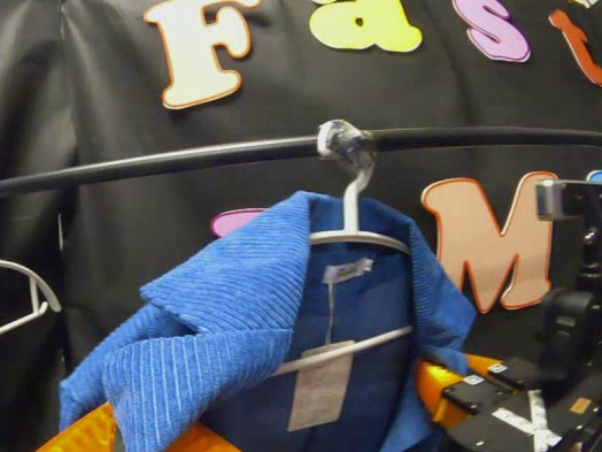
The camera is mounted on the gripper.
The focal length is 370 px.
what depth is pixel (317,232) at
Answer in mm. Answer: 261
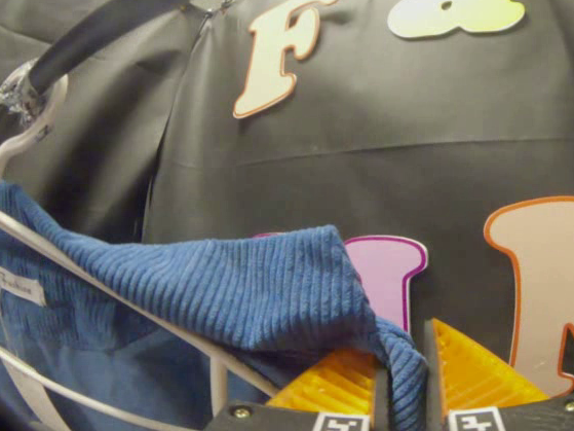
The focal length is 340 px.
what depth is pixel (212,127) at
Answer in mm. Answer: 681
